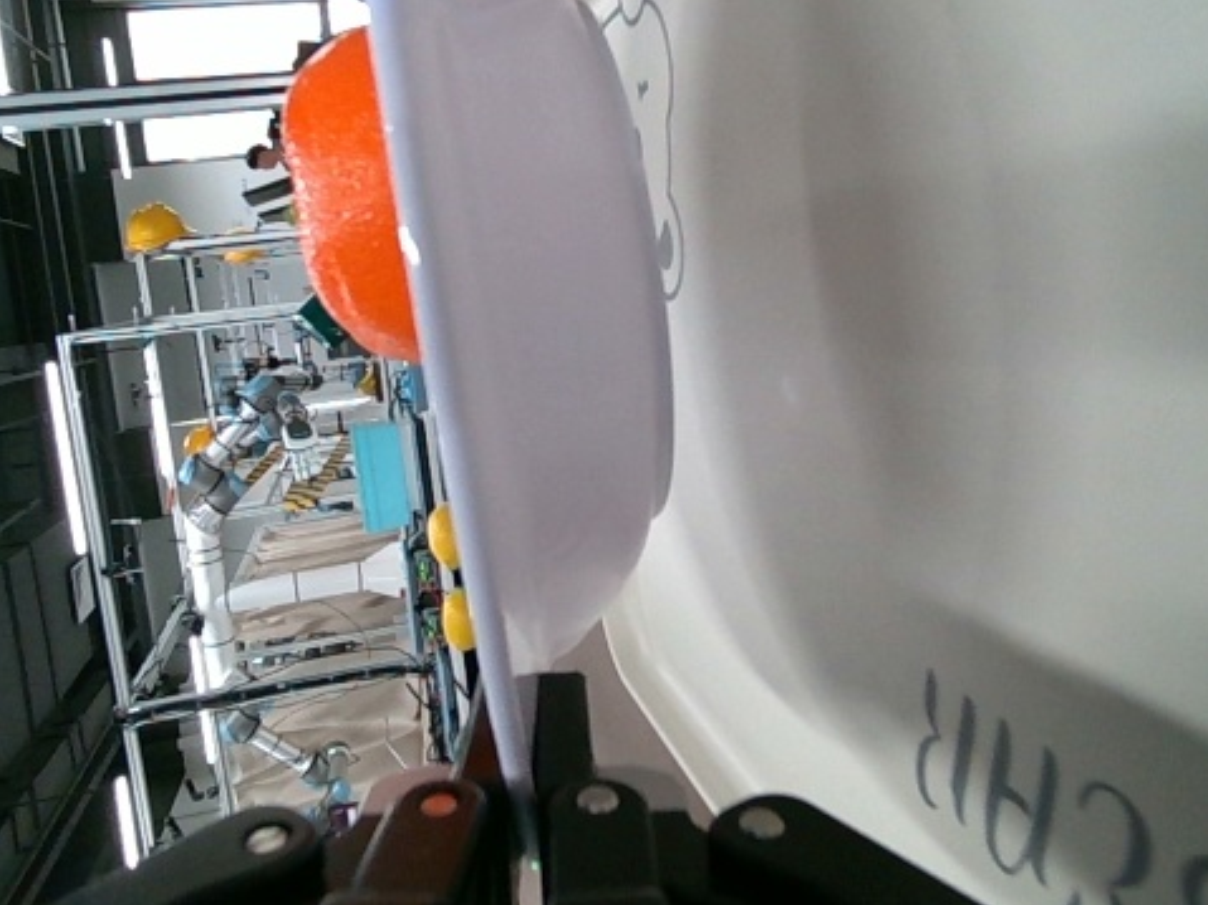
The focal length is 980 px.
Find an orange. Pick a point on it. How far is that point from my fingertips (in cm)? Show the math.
Where the fingertips would meet: at (539, 719), depth ≈ 16.4 cm
Orange: at (336, 157), depth ≈ 17.3 cm
Ahead = object depth - fingertip depth = 17.3 - 16.4 = 0.9 cm
Right of the fingertips ≈ -3.7 cm
Down from the fingertips ≈ -9.7 cm
Distance = √(ahead² + right² + down²) = √(0.9² + (-3.7)² + (-9.7)²) = 10.4 cm
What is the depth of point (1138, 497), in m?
0.129
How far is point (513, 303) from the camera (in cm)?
12.8
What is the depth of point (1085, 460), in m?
0.138
